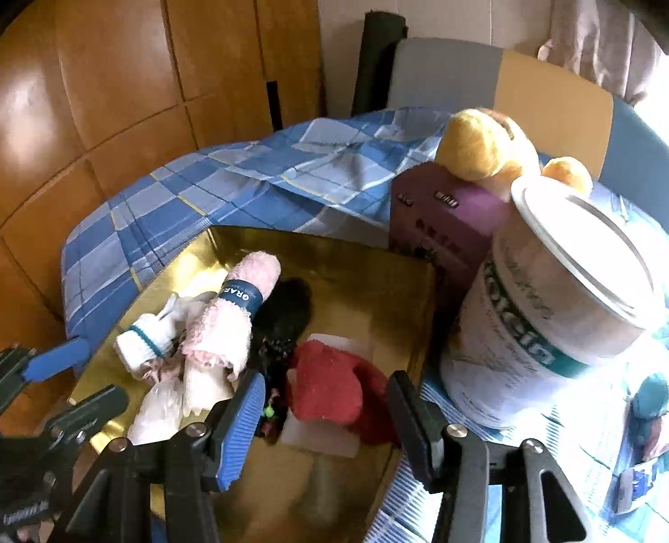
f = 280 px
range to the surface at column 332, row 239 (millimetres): 280
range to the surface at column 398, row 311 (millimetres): 273
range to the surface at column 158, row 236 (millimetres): 419
